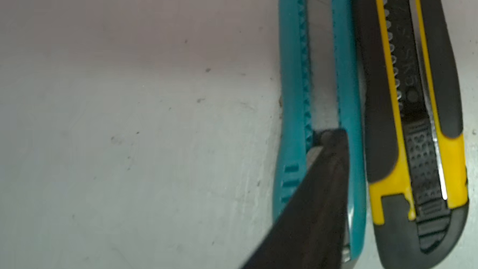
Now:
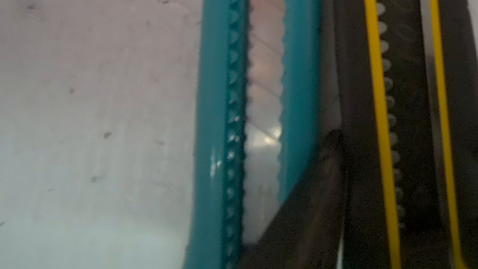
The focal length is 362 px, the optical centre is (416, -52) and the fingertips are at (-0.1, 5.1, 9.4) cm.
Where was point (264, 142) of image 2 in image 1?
[324, 66]
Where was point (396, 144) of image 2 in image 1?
[396, 62]
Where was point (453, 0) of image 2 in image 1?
out of view
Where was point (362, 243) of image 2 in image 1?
[377, 125]
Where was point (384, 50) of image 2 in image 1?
[385, 3]
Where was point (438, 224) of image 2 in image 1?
[424, 110]
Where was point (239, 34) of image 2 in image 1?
out of view
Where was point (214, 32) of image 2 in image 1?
out of view
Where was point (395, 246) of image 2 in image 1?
[399, 128]
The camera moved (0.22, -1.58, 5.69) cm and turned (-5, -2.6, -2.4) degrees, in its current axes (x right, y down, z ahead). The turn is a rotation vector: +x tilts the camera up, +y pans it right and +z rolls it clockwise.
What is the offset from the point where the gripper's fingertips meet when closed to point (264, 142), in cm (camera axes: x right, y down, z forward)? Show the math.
Match in image 1: (324, 66)
Lens distortion: small
Without the rotation = (324, 66) rotated by (5, 2.6, 2.4) degrees = (339, 27)
Shift in y = 27 - 142 = -115 px
Pixels from centre = 27 - (-52) = 79 px
Depth = (focal length * move down - pixels from centre * move ahead) / shift = (362 * (-1.58) - 79 * 5.69) / (-115) = (-571.96 - 449.51) / (-115) = -1021.47 / (-115) = 8.9 cm
Right of the camera: about -3.7 cm
Down from the camera: about 4.5 cm
From the fingertips = (right, down, depth) - fingertips = (-3.7, 4.5, 8.9) - (-0.1, 5.1, 9.4) = (-3.6, -0.6, -0.5) cm
Between the fingers? maybe
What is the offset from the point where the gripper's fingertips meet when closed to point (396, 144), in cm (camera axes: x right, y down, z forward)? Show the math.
Match in image 1: (396, 62)
Lens distortion: small
Without the rotation = (396, 62) rotated by (5, 2.6, 2.4) degrees = (409, 27)
Shift in y = 27 - 144 = -117 px
Pixels from centre = 27 - (-52) = 79 px
Depth = (focal length * move down - pixels from centre * move ahead) / shift = (362 * (-1.58) - 79 * 5.69) / (-117) = (-571.96 - 449.51) / (-117) = -1021.47 / (-117) = 8.7 cm
Right of the camera: about -0.5 cm
Down from the camera: about 4.4 cm
From the fingertips = (right, down, depth) - fingertips = (-0.5, 4.4, 8.7) - (-0.1, 5.1, 9.4) = (-0.4, -0.7, -0.7) cm
Between the fingers? yes
